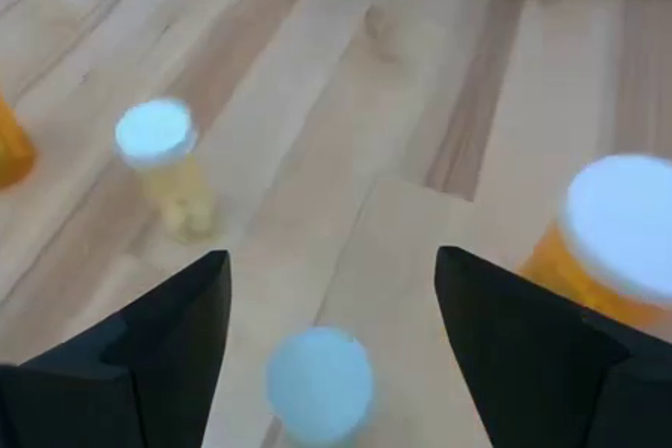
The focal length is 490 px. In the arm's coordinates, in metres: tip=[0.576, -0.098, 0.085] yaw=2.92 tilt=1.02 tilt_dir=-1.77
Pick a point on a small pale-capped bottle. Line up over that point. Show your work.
Small pale-capped bottle: at (319, 387)
Spot straight below the gripper: (321, 384)
Offset right in the picture ≈ -0.002 m
Offset up in the picture ≈ -0.018 m
Picture right, in the arm's axes = (cos(yaw), sin(yaw)) = (cos(2.92), sin(2.92)) = (-0.976, 0.220)
Picture up, in the arm's axes = (-sin(yaw), cos(yaw)) = (-0.220, -0.976)
Move = offset right × picture right + offset up × picture up = -0.002 × (-0.976, 0.220) + (-0.018) × (-0.220, -0.976) = (0.006, 0.017) m
Target = tip + move = (0.576, -0.098) + (0.006, 0.017) = (0.582, -0.081) m
Length of the move = √(0.006² + 0.017²) = 0.018 m
Already lined up (within 0.02 m)? 0.018 < 0.02, so yes
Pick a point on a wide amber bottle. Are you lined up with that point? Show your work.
Wide amber bottle: at (645, 244)
Spot straight below the gripper: (321, 384)
Offset right in the picture ≈ 0.085 m
Offset up in the picture ≈ 0.014 m
Picture right, in the arm's axes = (cos(yaw), sin(yaw)) = (cos(2.92), sin(2.92)) = (-0.976, 0.220)
Picture up, in the arm's axes = (-sin(yaw), cos(yaw)) = (-0.220, -0.976)
Move = offset right × picture right + offset up × picture up = 0.085 × (-0.976, 0.220) + 0.014 × (-0.220, -0.976) = (-0.086, 0.005) m
Target = tip + move = (0.576, -0.098) + (-0.086, 0.005) = (0.490, -0.093) m
Length of the move = √((-0.086)² + 0.005²) = 0.086 m
Lined up (within 0.02 m)? 0.086 ≥ 0.02, so no
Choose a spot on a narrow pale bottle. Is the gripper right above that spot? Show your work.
Narrow pale bottle: at (164, 170)
Spot straight below the gripper: (321, 384)
Offset right in the picture ≈ -0.053 m
Offset up in the picture ≈ 0.057 m
Picture right, in the arm's axes = (cos(yaw), sin(yaw)) = (cos(2.92), sin(2.92)) = (-0.976, 0.220)
Picture up, in the arm's axes = (-sin(yaw), cos(yaw)) = (-0.220, -0.976)
Move = offset right × picture right + offset up × picture up = -0.053 × (-0.976, 0.220) + 0.057 × (-0.220, -0.976) = (0.039, -0.067) m
Target = tip + move = (0.576, -0.098) + (0.039, -0.067) = (0.615, -0.165) m
Length of the move = √(0.039² + (-0.067)²) = 0.078 m
Lined up (within 0.02 m)? 0.078 ≥ 0.02, so no
